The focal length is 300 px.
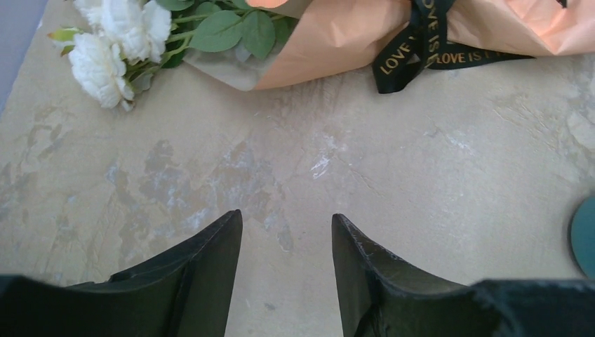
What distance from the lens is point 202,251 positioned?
0.09 m

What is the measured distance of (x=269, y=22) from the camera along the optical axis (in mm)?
283

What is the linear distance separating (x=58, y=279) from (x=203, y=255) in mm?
300

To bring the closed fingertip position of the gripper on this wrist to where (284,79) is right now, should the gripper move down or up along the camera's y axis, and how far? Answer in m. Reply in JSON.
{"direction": "up", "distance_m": 0.098}

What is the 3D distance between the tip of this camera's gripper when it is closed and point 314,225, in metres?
0.14

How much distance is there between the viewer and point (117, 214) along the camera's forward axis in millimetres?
299

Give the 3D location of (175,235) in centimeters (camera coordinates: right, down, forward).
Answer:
(-12.2, 6.4, 29.3)

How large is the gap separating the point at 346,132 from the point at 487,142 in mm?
138

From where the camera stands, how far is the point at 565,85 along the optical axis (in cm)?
29.7

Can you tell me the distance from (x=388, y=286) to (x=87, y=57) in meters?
0.32

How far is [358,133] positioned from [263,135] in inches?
3.74

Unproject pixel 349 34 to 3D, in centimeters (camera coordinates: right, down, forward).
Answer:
(3.6, -10.4, 23.1)

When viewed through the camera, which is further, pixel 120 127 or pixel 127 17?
pixel 120 127

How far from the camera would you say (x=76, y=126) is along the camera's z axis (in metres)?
0.32

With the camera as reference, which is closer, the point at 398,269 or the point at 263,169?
the point at 398,269

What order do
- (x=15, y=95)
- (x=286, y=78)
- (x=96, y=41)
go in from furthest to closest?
1. (x=15, y=95)
2. (x=96, y=41)
3. (x=286, y=78)

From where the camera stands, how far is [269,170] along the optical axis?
11.75 inches

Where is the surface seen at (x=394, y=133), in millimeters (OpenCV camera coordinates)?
(92, -36, 298)

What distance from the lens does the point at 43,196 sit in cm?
30.5

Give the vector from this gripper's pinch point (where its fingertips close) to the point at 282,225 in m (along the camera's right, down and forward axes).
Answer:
(-0.011, 0.028, 0.141)

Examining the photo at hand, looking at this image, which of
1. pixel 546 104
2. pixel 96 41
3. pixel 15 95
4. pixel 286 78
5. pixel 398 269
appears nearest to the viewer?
pixel 398 269

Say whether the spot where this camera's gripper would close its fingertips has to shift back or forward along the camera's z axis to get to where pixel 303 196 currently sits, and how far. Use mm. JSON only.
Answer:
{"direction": "forward", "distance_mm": 145}

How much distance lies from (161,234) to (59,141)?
0.491ft

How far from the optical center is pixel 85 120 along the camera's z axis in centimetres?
31.6

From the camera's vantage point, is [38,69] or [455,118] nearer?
[455,118]

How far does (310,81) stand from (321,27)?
0.10m

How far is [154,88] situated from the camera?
12.52 inches
